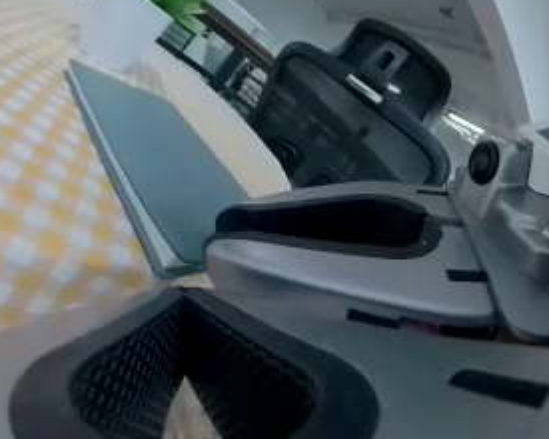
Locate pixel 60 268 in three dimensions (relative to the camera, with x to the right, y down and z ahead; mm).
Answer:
(-82, 24, 103)

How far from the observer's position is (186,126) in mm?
305

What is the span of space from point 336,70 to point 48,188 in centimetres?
69.3

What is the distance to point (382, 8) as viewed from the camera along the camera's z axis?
369.0 cm

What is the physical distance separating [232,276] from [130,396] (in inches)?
2.16

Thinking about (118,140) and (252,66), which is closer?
(118,140)

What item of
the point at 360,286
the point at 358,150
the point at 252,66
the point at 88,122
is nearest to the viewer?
the point at 360,286

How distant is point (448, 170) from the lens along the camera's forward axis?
0.647 m

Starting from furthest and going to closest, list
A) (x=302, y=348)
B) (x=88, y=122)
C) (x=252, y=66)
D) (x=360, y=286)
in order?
(x=252, y=66), (x=88, y=122), (x=360, y=286), (x=302, y=348)

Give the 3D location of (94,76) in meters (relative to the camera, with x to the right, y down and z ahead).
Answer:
(-0.157, -0.124, 0.214)

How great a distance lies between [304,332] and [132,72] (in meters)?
0.401

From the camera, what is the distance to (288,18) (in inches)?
185.67

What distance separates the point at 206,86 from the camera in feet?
2.519

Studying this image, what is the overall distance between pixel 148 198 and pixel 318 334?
12.6 cm

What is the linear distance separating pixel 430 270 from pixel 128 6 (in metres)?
0.343

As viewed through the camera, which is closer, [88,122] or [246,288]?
[246,288]

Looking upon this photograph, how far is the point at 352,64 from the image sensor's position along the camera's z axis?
707mm

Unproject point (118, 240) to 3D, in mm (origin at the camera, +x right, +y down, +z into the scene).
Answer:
(-73, 13, 135)

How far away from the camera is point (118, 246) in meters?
0.133

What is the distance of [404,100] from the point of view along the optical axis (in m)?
0.667

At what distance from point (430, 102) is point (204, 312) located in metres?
0.750

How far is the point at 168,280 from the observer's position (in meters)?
0.150

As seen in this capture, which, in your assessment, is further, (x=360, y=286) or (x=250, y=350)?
(x=360, y=286)
